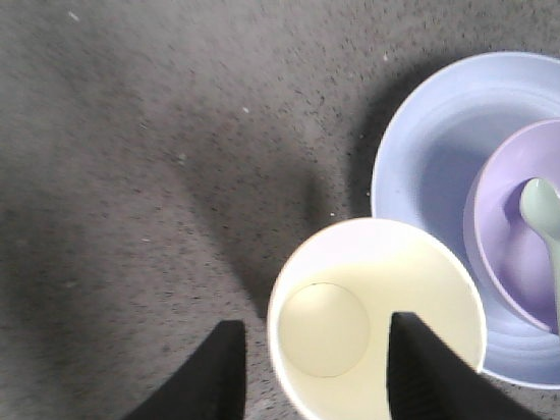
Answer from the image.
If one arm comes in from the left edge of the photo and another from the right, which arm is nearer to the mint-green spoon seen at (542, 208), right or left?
right
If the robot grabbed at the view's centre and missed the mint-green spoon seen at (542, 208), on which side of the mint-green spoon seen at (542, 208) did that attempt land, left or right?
left
